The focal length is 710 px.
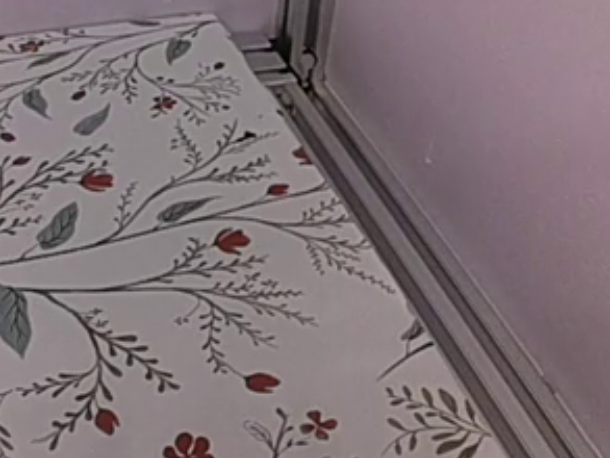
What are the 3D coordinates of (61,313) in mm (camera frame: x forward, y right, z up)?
(263, -94, -34)

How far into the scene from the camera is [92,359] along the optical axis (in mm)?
249

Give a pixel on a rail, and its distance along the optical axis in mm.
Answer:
[444, 275], 330 mm

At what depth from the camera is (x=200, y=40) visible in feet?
1.432

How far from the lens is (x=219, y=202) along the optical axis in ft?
1.052

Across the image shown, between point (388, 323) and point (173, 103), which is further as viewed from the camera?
point (173, 103)

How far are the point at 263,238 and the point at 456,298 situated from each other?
3.60 inches

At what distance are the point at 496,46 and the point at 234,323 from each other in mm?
175

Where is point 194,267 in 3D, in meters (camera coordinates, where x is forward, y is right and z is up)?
(0.290, -0.045, -0.016)

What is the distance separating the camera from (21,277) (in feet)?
0.896

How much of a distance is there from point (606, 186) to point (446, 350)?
9.4 cm

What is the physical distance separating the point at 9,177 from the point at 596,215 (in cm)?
26.4

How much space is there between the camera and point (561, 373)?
1.008 ft

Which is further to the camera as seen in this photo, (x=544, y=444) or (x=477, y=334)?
(x=477, y=334)

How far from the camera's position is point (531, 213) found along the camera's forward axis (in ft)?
1.039

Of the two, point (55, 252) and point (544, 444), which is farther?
point (55, 252)

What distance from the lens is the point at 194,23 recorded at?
45.0cm

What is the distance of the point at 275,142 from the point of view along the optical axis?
0.360m
